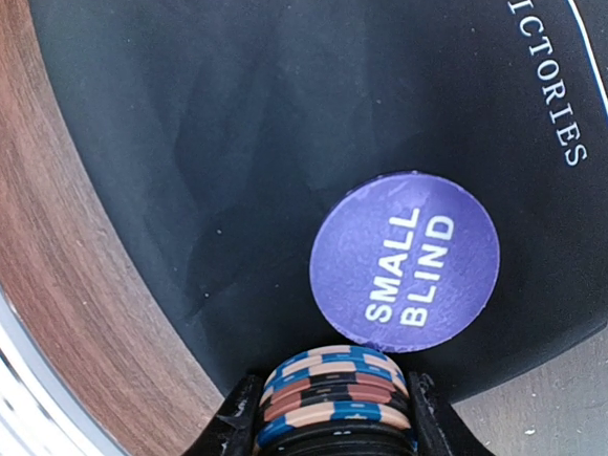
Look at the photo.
> Which way should the end effector shift to line up with the purple SMALL BLIND disc, left or right? Use a full sentence.
From the hand's current position, the purple SMALL BLIND disc is to the right.
> In the robot's wrist image, does the tool tip move up or down to aim at the purple SMALL BLIND disc? Use a full sentence.
In image space, the end effector points at the purple SMALL BLIND disc after moving up.
